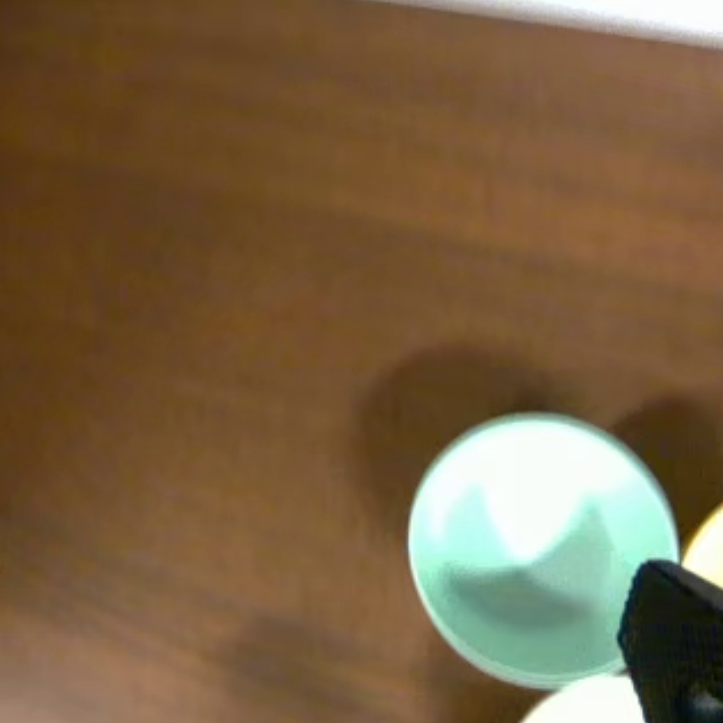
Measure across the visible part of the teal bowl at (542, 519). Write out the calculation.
Physical size ~ 12.4 cm
Opposite edges: (476, 665), (596, 430)
Size in the image = sqrt((596 - 476)**2 + (665 - 430)**2) = 264 px
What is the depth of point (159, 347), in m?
0.45
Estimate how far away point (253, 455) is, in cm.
43.0
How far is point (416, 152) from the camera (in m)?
0.45
